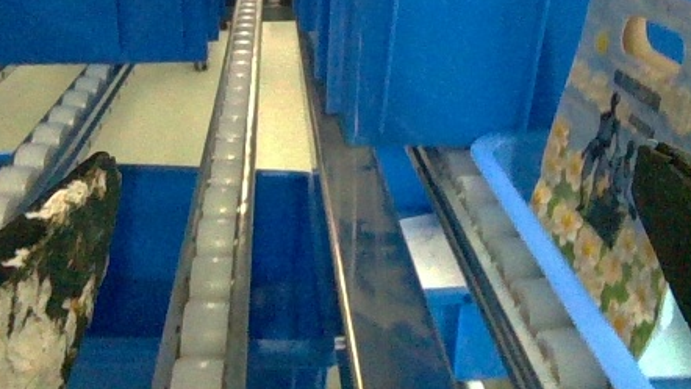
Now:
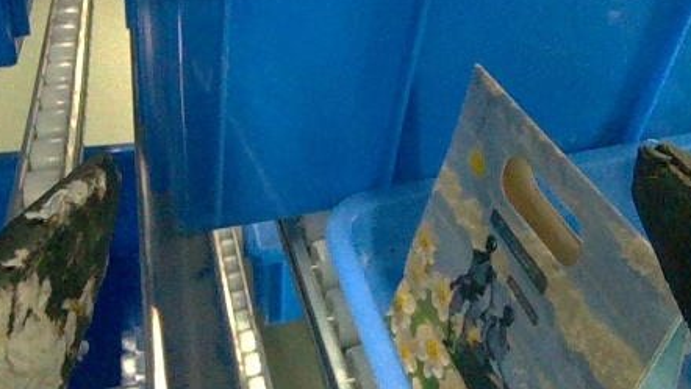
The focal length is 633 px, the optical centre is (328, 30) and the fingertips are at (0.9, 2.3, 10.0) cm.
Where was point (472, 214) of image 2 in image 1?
[599, 86]
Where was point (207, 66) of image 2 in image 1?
out of view
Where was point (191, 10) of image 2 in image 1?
out of view
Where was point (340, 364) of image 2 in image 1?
[484, 252]
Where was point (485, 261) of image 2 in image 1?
[610, 117]
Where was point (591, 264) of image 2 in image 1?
out of view
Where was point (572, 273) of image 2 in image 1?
[679, 78]
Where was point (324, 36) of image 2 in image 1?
out of view
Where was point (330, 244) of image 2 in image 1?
[478, 161]
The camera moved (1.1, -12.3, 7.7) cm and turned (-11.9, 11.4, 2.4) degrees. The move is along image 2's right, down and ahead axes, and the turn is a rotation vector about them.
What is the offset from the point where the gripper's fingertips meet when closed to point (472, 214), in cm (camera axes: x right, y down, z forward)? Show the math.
In image 1: (599, 86)
Lens distortion: small
With the camera's turn undone = (599, 86) rotated by (11.9, -11.4, -2.4) degrees = (460, -54)
Parallax in y = -54 - 214 = -268 px
Pixels from centre = -54 - 30 = -84 px
Depth = (focal length × move down - pixels from centre × move ahead) / parallax = (633 × (-12.3) - (-84) × 7.7) / (-268) = (-7785.9 - (-646.8)) / (-268) = -7139.1 / (-268) = 26.6 cm
Right of the camera = (x - centre x) × depth / focal length = (472 - 328) × 26.6 / 633 = 6.1 cm
Down from the camera = (y - centre y) × depth / focal length = (214 - 30) × 26.6 / 633 = 7.7 cm
Offset = (right, down, depth) - fingertips = (6.1, 7.7, 26.6) - (0.9, 2.3, 10.0) = (5.2, 5.4, 16.6) cm
Between the fingers? no
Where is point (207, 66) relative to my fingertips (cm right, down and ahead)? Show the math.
In image 1: out of view, so can't triangulate
Estimated depth ≈ 29.0 cm
Right of the camera = (x - centre x) × depth / focal length = (207 - 328) × 29.0 / 633 = -5.5 cm
Down from the camera = (y - centre y) × depth / focal length = (66 - 30) × 29.0 / 633 = 1.6 cm
Offset = (right, down, depth) - fingertips = (-5.5, 1.6, 29.0) - (0.9, 2.3, 10.0) = (-6.4, -0.7, 19.0) cm
Between the fingers? no
